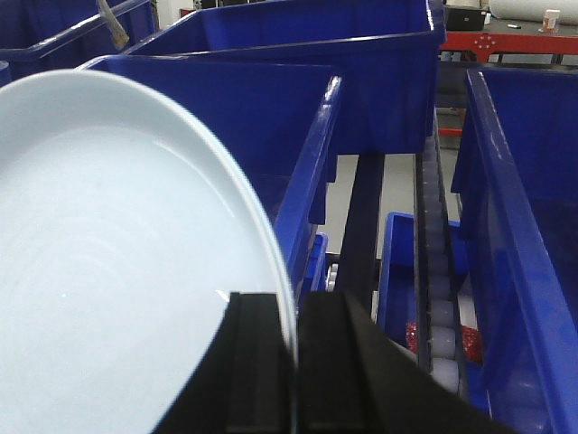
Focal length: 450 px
Q1. How much distance separates the camera from the pale glossy plate at pixel [118, 272]? Round it.
A1. 17 cm from the camera.

Q2. How much distance separates the camera from the spot at [433, 259]? Round it.
A2. 53 cm from the camera.

Q3. How much distance separates the camera from the spot at [148, 165]? Round it.
A3. 16 cm from the camera.

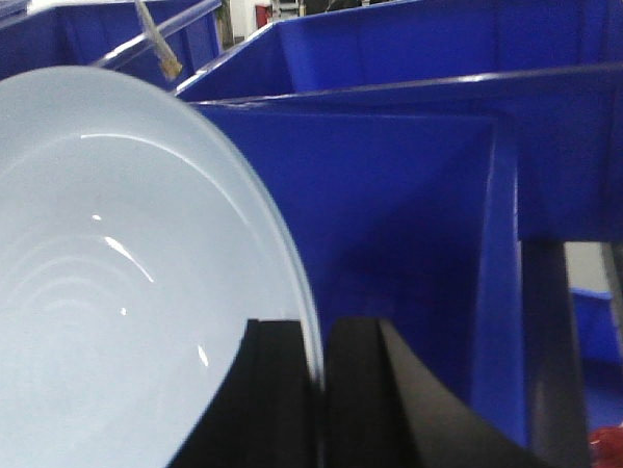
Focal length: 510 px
Q4. How much distance separates the camera from the spot at [446, 143]? Round it.
A4. 42 cm from the camera.

Q5. How much distance separates the camera from the pale glossy plate at pixel [107, 295]? Round it.
A5. 17 cm from the camera.

Q6. How much distance separates the camera from the spot at [126, 39]? Round it.
A6. 96 cm from the camera.

